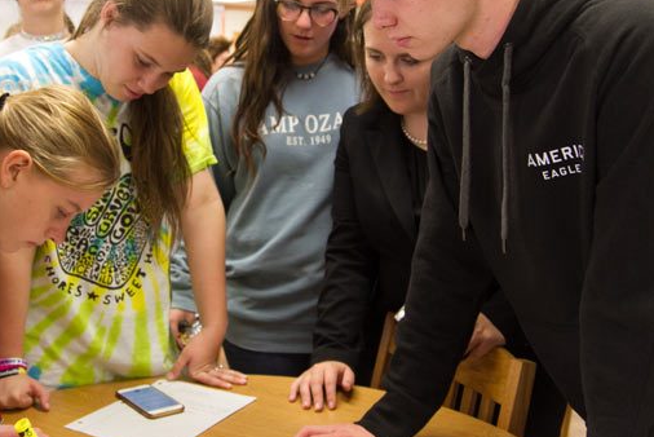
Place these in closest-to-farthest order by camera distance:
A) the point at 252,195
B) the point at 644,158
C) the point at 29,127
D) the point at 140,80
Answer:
the point at 644,158
the point at 29,127
the point at 140,80
the point at 252,195

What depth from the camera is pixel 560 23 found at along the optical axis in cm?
104

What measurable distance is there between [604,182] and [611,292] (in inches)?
5.2

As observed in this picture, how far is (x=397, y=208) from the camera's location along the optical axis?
1.70 m

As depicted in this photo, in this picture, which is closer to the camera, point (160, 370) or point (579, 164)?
point (579, 164)

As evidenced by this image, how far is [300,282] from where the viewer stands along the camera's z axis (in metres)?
1.89

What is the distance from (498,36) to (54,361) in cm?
105

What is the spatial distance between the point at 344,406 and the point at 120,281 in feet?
1.66

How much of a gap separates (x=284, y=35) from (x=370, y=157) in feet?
1.32

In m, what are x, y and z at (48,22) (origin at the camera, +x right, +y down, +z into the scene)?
(-1.07, -0.75, 2.93)

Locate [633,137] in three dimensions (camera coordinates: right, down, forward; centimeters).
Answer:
(35, -10, 97)

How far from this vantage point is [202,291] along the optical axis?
176 cm

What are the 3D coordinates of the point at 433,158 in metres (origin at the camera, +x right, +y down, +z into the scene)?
(0.18, -0.10, 1.36)

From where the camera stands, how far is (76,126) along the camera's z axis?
1.27m

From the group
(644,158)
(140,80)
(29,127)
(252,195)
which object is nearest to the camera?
(644,158)

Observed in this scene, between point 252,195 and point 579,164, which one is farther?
point 252,195

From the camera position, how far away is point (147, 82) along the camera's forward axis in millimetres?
1548

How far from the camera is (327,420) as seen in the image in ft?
4.83

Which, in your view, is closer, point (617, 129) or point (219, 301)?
point (617, 129)

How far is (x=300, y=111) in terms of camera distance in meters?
1.93

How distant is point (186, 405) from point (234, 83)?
86 centimetres

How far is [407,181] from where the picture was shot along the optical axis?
5.67 feet

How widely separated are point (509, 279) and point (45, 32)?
7.67 ft
